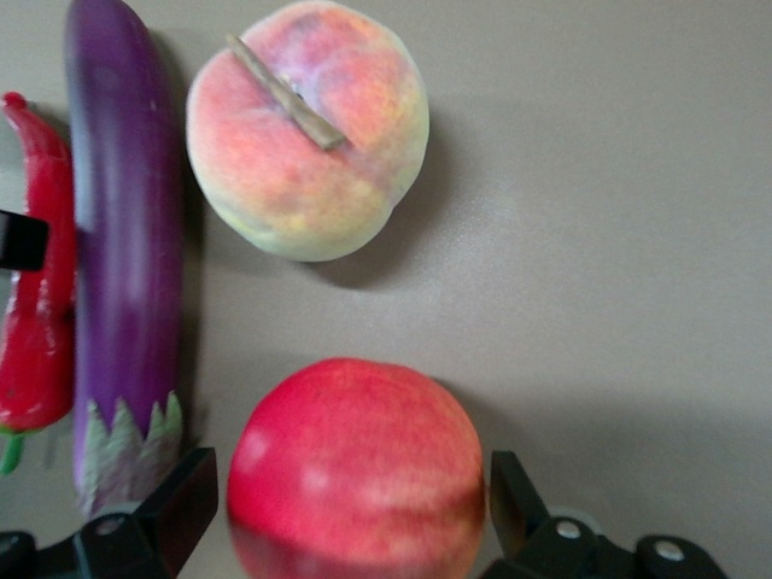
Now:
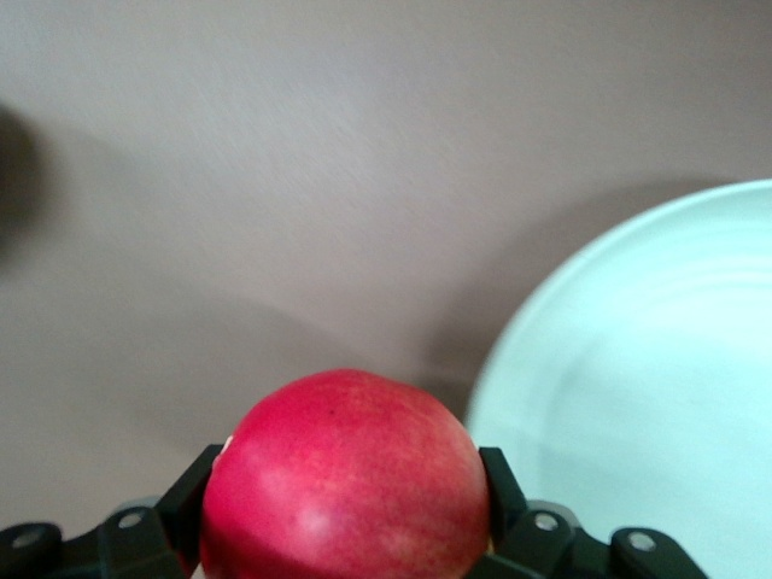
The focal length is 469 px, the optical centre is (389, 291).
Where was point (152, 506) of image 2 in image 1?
on the gripper
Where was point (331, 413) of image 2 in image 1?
moved
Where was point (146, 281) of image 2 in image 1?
[606, 247]
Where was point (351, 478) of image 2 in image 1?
moved
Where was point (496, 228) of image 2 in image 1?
out of view
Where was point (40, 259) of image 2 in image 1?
[468, 253]
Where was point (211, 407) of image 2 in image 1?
[729, 385]
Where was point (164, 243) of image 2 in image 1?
[621, 198]
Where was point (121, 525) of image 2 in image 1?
on the gripper
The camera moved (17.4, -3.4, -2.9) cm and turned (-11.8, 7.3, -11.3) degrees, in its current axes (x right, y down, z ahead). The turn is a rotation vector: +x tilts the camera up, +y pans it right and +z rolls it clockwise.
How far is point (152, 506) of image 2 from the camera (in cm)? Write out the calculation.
In image 1: it moves with the camera, so can't triangulate
Estimated depth ≈ 11.8 cm
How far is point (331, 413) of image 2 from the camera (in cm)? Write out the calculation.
In image 1: it moved, so can't triangulate
Estimated depth ≈ 12.0 cm
